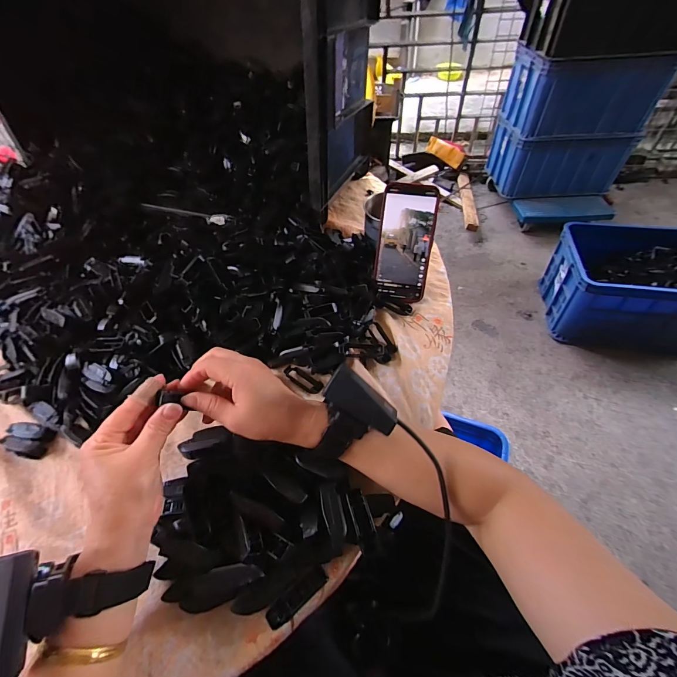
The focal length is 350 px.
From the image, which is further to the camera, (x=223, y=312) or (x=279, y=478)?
(x=223, y=312)

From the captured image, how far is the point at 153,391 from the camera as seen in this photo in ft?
1.035

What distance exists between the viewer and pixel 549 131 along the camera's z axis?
175.5 cm

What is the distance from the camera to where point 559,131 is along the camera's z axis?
176.0cm

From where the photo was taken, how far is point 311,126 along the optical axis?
0.459 m

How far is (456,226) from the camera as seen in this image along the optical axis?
84.09 inches

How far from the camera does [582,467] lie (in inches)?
47.59

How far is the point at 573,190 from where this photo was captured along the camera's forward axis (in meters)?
1.968

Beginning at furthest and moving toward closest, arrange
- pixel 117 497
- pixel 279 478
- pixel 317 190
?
pixel 317 190 > pixel 279 478 > pixel 117 497

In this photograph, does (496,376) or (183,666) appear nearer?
(183,666)

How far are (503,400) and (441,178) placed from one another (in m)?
1.883

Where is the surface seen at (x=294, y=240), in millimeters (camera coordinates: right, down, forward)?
(-65, -143, 510)

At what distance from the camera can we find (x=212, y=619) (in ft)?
0.966

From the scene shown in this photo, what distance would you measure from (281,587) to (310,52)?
0.554 meters

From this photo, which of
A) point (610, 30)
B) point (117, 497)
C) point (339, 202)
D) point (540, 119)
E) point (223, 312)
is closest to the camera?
point (117, 497)

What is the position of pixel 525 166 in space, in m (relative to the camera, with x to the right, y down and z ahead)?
(1.023, -0.942, 1.902)

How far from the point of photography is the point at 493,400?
1366 millimetres

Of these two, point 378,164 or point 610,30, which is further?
point 378,164

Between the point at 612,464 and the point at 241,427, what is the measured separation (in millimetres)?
1438

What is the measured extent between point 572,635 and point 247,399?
29.4cm

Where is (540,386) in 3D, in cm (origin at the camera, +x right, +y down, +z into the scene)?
(83.1, 19.7, 143.3)

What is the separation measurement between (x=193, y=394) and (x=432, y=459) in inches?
8.91

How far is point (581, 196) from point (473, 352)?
1275mm
